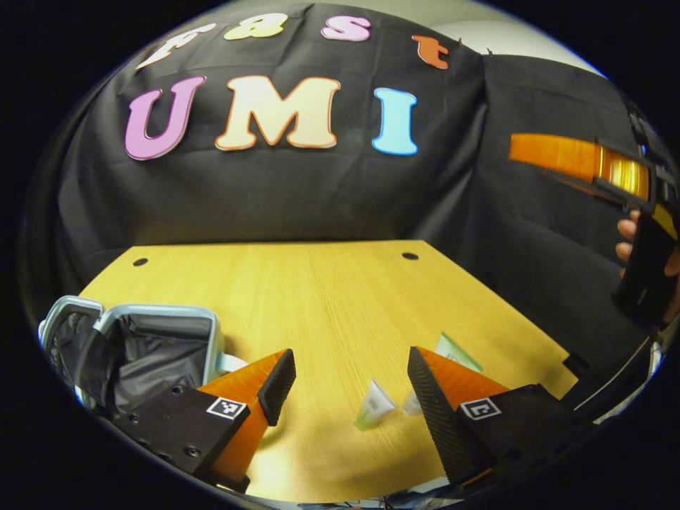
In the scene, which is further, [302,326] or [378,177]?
[378,177]

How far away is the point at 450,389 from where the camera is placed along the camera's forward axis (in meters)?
0.077

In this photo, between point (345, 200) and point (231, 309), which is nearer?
point (231, 309)

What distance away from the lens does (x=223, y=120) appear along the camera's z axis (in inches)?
18.53

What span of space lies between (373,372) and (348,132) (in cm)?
68.3

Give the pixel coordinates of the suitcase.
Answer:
(135,347)

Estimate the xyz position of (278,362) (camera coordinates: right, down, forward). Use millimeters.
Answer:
(-38, 71, 117)

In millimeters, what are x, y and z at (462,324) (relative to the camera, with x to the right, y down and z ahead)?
(233, 153, 371)

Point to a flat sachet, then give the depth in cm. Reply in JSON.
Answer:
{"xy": [457, 352], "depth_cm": 15.0}

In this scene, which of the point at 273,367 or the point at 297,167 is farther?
the point at 297,167

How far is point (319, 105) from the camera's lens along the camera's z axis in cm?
52.3

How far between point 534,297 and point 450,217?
49.4cm

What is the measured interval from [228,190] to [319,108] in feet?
1.241

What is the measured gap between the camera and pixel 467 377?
0.086m

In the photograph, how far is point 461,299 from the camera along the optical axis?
17.66 inches

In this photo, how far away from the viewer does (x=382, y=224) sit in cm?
76.3

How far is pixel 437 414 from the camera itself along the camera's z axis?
0.223 feet

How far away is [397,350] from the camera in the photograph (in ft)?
1.038

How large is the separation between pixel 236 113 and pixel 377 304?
0.674 m

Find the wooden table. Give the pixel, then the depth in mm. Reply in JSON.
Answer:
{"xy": [326, 283], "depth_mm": 494}
